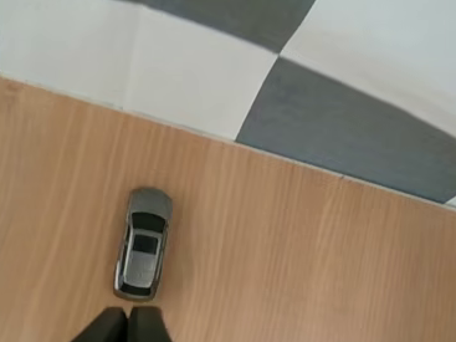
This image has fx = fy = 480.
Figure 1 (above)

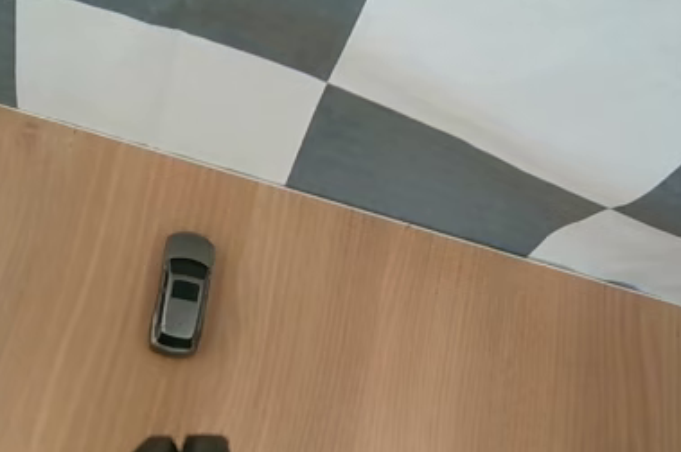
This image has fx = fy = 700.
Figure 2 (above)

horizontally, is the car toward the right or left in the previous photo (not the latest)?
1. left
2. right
1

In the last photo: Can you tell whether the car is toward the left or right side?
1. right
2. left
2

